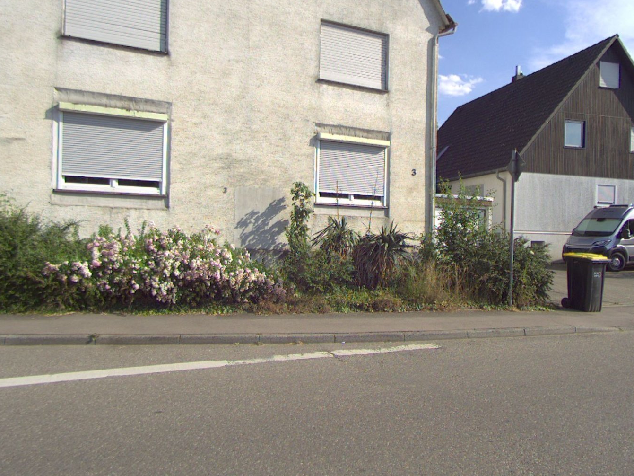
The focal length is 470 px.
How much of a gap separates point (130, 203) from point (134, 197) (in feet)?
0.48

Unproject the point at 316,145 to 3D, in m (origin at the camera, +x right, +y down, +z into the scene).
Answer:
(-0.01, -2.07, 10.77)

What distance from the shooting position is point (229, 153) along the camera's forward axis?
9923 mm

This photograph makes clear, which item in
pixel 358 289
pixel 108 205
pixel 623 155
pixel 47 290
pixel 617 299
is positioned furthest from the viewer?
pixel 623 155

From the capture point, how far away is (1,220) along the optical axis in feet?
23.3

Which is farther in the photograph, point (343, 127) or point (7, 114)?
point (343, 127)

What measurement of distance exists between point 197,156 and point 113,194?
1.79 m

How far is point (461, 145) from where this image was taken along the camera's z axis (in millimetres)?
26035

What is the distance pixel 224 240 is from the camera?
26.3ft

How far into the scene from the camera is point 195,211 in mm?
9659

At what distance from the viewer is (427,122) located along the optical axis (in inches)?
475

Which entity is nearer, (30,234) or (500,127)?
(30,234)

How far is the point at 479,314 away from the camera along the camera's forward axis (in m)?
7.47

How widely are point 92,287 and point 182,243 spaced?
1.51 meters

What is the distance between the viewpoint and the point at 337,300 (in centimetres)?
784

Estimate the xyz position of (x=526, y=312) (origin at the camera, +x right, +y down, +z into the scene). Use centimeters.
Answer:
(354, 121, 784)

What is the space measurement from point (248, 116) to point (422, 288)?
5.08 m

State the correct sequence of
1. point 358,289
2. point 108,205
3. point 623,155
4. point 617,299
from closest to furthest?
point 358,289 < point 108,205 < point 617,299 < point 623,155

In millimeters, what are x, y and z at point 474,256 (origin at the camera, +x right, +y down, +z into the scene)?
(3034, 346, 8974)

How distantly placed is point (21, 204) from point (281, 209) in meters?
4.96

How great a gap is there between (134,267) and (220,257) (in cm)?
130

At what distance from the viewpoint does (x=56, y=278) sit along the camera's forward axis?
278 inches

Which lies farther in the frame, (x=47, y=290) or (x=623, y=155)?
(x=623, y=155)
